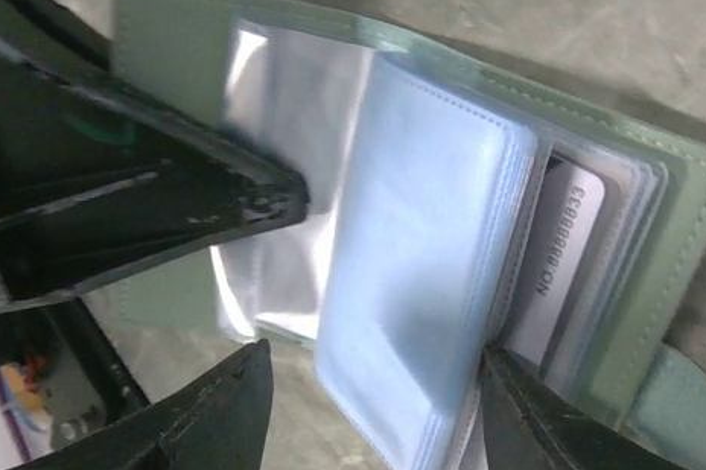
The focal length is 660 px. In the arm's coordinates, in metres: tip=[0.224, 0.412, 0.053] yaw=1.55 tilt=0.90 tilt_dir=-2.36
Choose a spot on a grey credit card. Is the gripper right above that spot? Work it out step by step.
Grey credit card: pixel (572, 195)
Going straight down, the gripper lands at: (400, 346)
Offset right in the picture ≈ 0.036 m
Offset up in the picture ≈ 0.039 m
Picture right, in the arm's axes = (cos(yaw), sin(yaw)) = (cos(1.55), sin(1.55)) = (0.021, 1.000)
Picture up, in the arm's axes = (-sin(yaw), cos(yaw)) = (-1.000, 0.021)
Move = offset right · picture right + offset up · picture up = 0.036 · (0.021, 1.000) + 0.039 · (-1.000, 0.021) = (-0.038, 0.037) m
Goal = tip + move = (0.224, 0.412) + (-0.038, 0.037) = (0.186, 0.449) m
Distance to move = √((-0.038)² + 0.037²) = 0.053 m
Lined up (within 0.02 m)? 0.053 ≥ 0.02, so no
